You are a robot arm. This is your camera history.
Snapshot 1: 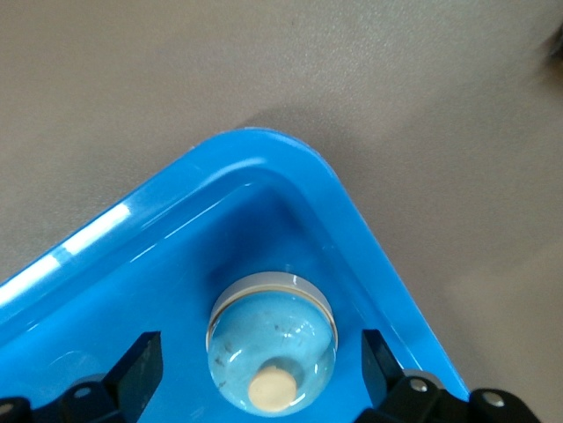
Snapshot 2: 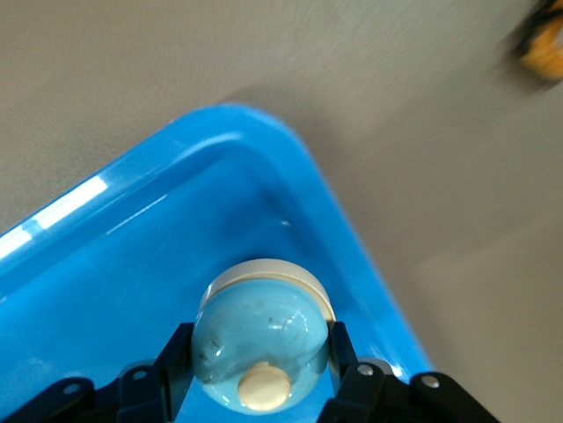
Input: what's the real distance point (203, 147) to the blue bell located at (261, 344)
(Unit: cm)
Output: Roughly 7.7 cm in a straight line.
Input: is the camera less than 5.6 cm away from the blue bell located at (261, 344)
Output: Nope
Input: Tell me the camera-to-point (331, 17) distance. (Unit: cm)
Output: Maybe 15.0 cm.
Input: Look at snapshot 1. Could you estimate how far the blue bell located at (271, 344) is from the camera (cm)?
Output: About 13.8 cm from the camera.
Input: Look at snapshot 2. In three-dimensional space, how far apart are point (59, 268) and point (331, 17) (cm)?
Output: ~18.3 cm
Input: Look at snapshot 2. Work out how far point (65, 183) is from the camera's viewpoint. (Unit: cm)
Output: 16.5 cm, roughly.
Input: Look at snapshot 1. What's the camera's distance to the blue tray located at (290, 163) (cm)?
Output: Depth: 12.1 cm.
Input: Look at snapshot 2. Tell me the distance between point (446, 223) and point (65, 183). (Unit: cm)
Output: Estimated: 19.8 cm.
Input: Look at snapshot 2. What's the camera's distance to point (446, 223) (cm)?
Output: I'd estimate 18.6 cm.
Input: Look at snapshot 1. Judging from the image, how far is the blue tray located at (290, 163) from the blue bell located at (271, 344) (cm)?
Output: I'd say 7.4 cm.
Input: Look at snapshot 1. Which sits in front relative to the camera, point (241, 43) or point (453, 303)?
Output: Should be point (241, 43).
